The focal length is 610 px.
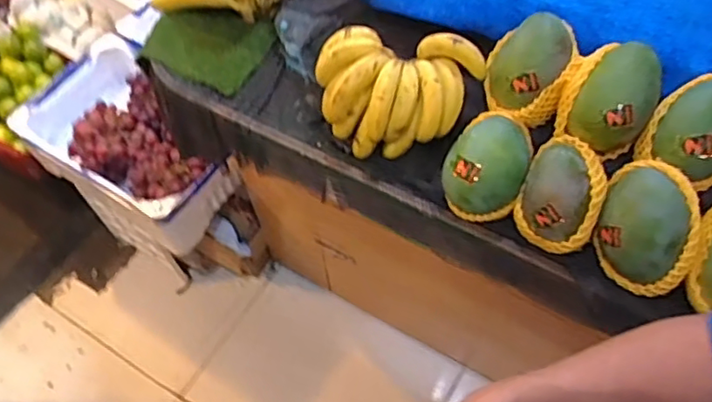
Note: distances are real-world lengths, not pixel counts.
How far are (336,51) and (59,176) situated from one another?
0.969m

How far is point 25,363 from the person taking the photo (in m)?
1.537

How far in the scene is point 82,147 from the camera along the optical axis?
1341mm

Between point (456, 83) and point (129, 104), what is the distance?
3.020ft

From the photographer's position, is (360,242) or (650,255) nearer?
(650,255)

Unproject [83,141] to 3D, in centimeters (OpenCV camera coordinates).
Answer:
(-60.0, -13.1, 134.1)

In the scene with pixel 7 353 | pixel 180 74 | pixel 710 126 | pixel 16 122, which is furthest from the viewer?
pixel 7 353

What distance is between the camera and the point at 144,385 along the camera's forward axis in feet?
4.915

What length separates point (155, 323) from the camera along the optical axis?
159.1cm

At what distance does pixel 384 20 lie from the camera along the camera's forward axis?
90.4cm

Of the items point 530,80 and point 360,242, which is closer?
point 530,80

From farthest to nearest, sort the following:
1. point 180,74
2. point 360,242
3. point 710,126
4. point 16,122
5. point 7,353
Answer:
point 7,353, point 16,122, point 360,242, point 180,74, point 710,126

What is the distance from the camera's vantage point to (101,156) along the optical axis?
4.400ft

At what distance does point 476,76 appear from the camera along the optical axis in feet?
2.777

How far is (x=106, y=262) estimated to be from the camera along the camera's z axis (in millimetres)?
1711

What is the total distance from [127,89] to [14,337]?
0.714 m

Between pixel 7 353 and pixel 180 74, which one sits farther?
pixel 7 353

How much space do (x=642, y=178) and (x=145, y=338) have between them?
4.165 feet

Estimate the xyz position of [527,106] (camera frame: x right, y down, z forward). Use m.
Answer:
(0.222, -0.123, 0.790)

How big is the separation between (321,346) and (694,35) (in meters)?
1.117

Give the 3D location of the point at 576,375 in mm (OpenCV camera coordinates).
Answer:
(174, 138, 483)

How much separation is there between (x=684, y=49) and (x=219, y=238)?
106.3cm

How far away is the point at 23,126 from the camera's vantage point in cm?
140.7
